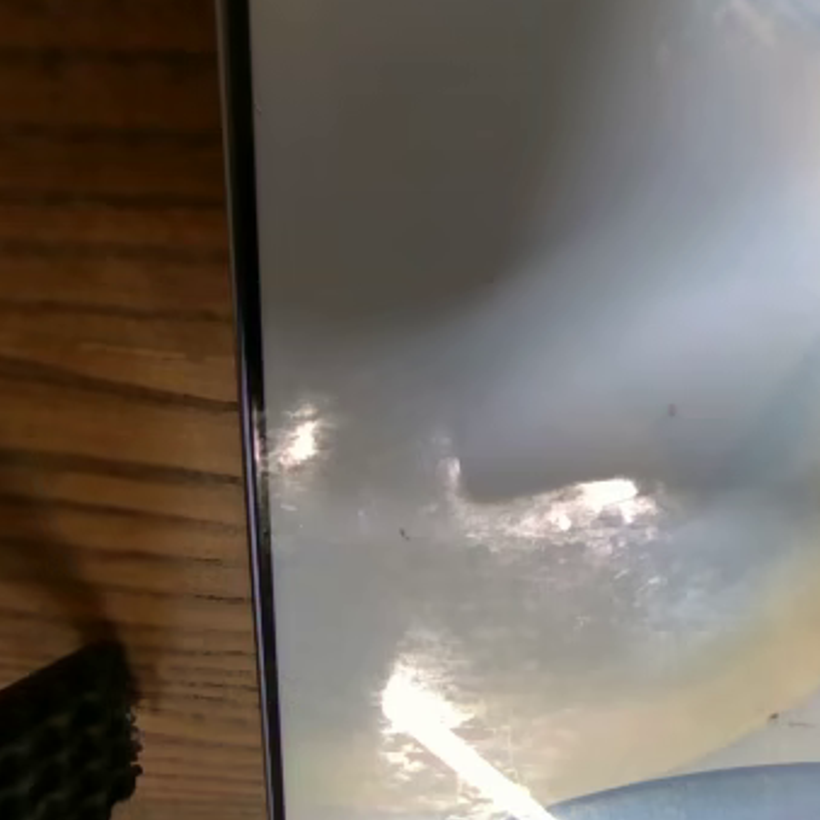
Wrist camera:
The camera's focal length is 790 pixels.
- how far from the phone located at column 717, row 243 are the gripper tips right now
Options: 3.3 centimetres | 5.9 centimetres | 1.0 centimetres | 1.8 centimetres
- 5.9 centimetres
